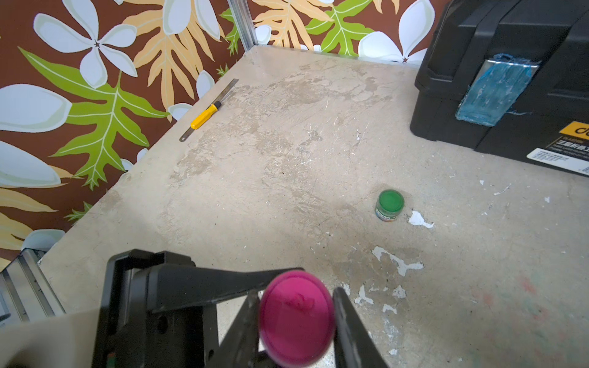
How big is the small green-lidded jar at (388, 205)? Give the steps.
Real span ≈ 4.2 cm
Edges: (382, 219), (396, 190)
Span in the image = √((396 - 382)² + (219 - 190)²) = 32 px
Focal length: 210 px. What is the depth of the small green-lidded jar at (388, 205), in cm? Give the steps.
Distance = focal length × real span / span in the image = 210 × 4.2 / 32 = 27.6 cm
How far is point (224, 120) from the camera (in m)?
0.491
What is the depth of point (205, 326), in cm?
13.5
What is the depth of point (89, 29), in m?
0.382
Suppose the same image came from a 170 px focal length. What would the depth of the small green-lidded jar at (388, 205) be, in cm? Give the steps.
Distance = focal length × real span / span in the image = 170 × 4.2 / 32 = 22.3 cm
